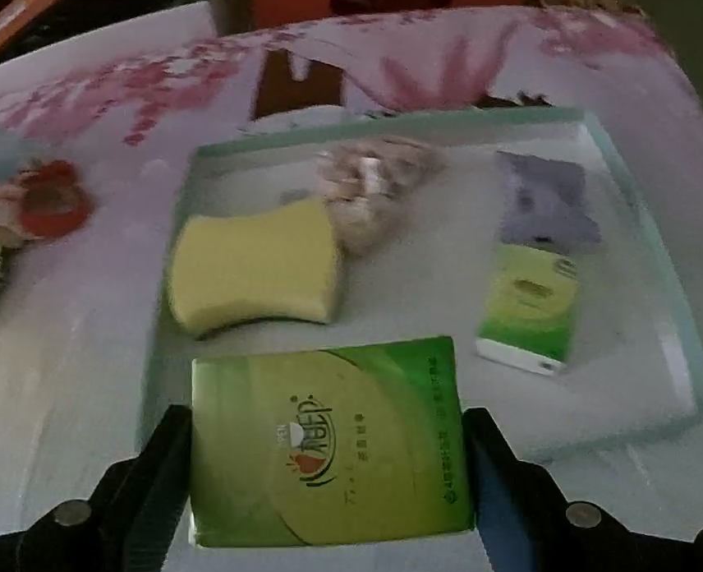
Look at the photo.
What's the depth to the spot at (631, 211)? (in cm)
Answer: 28.5cm.
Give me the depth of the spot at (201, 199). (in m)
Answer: 0.346m.
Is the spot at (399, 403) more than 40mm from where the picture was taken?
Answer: Yes.
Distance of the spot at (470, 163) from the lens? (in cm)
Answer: 33.8cm.
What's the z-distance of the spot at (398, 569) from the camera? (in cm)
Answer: 21.1cm.
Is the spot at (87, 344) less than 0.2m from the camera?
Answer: No.
